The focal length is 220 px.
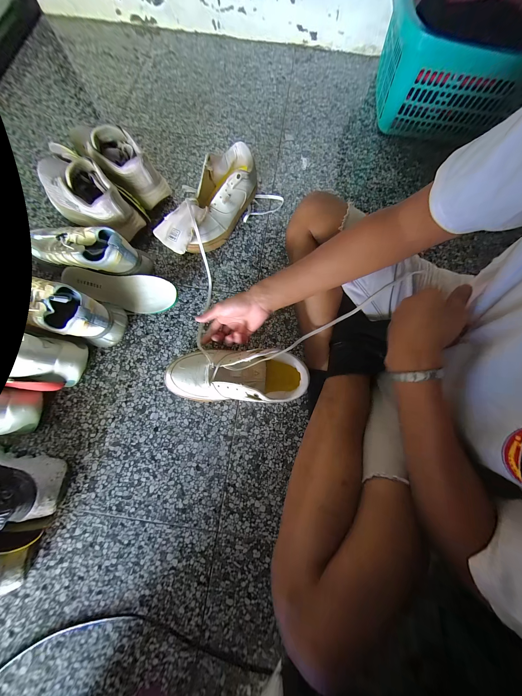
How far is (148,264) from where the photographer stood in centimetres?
52.8

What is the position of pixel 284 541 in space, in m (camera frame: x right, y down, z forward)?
(0.032, 0.258, 0.294)

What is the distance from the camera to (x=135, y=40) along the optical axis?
776mm

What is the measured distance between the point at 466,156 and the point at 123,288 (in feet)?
2.002

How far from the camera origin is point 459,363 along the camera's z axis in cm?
29.7

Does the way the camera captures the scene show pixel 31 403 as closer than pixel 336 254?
No

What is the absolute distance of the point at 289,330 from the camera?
1.720 feet

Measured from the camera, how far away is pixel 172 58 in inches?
29.68

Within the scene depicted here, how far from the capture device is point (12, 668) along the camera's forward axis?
37.3 centimetres

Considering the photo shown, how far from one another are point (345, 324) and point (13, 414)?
0.641 m

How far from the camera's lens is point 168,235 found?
50.5 cm

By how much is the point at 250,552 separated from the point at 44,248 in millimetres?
771

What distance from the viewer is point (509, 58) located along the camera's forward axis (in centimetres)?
50.1

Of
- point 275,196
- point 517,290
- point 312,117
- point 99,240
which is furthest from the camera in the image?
point 312,117

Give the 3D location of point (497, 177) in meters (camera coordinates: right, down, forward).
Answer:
(0.229, -0.165, 0.213)

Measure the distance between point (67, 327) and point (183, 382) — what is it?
23.4 centimetres

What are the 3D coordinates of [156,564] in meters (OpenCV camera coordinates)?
(-0.195, 0.402, 0.410)

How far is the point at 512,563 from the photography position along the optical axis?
202 millimetres

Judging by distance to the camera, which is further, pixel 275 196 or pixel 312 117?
pixel 312 117

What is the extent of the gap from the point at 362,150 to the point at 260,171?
330 mm

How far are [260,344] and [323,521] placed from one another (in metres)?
0.337

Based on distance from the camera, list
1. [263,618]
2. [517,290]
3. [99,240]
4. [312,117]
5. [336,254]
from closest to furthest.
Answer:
[517,290] → [336,254] → [263,618] → [99,240] → [312,117]

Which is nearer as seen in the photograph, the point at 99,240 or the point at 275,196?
the point at 99,240
